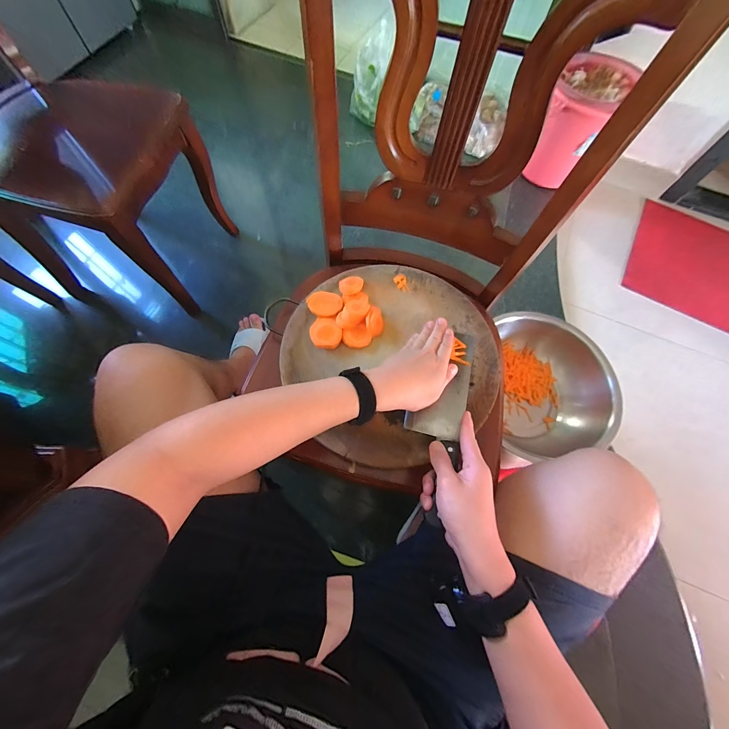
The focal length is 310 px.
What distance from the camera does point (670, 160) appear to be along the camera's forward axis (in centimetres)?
137.4

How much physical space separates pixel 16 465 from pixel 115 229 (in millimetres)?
516

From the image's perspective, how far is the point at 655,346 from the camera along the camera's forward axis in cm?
114.7

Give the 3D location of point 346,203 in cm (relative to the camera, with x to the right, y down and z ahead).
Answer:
(-3.1, -27.6, 52.4)

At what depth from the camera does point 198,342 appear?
1.037 meters

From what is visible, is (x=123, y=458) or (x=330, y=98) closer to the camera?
(x=123, y=458)

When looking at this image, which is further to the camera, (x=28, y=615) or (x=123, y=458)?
(x=123, y=458)

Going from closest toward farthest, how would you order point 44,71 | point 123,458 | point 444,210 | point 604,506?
1. point 123,458
2. point 604,506
3. point 444,210
4. point 44,71

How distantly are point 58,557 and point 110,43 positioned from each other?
277.7 centimetres

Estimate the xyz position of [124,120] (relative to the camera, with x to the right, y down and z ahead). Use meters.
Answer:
(-0.568, -0.577, 0.724)

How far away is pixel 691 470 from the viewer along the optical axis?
1146 mm

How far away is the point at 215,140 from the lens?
4.461 feet

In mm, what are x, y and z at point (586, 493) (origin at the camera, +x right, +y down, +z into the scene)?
(280, 162, 387)

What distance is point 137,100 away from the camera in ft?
2.342

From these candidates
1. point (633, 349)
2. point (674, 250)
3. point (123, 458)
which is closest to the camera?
point (123, 458)

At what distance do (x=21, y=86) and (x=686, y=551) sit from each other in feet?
8.235

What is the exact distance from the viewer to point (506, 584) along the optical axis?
0.302m

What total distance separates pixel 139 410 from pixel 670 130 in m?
2.158

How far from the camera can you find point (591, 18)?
0.290m

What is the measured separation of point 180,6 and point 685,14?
2.696m

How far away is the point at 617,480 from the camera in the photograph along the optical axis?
0.390m

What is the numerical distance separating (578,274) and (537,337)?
0.851 metres

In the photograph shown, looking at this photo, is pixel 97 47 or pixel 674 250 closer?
pixel 674 250
